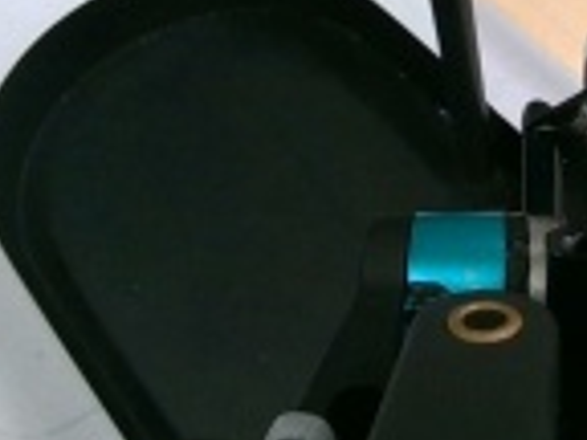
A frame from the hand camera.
Question: Find the distance between the spot at (71, 356) and the camera. Round it.
Answer: 32 centimeters from the camera.

Question: Camera distance of the spot at (340, 18)? Round it.
Answer: The camera is 37 centimeters from the spot at (340, 18).

Question: I'd like to know the distance between the spot at (258, 376) and the spot at (352, 124). Round it.
Answer: 10 centimeters or so.

Question: Report the depth value at the spot at (258, 376). Round it.
Answer: Somewhere near 31 centimeters.

Question: Find the depth of the spot at (275, 128). Round it.
Answer: Depth: 36 centimeters.

Question: Depth to the spot at (152, 279), please. Round it.
Answer: Around 34 centimeters.

